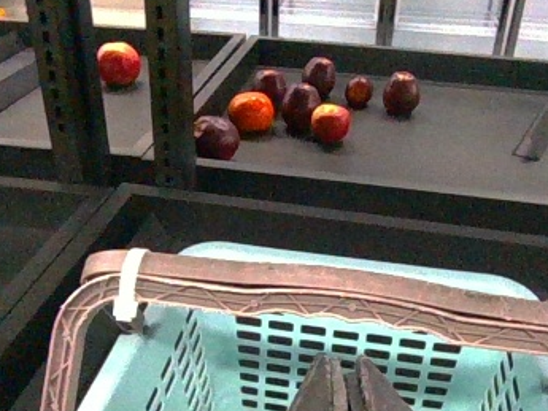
pixel (x=7, y=294) distance to camera: 25.9 inches
pixel (x=416, y=253) camera distance: 31.6 inches
depth of pixel (x=177, y=354): 18.2 inches
line length pixel (x=443, y=295) to pixel (x=177, y=354): 9.5 inches
pixel (x=443, y=295) depth value: 11.2 inches
d(pixel (x=202, y=327), pixel (x=269, y=80)): 34.1 inches
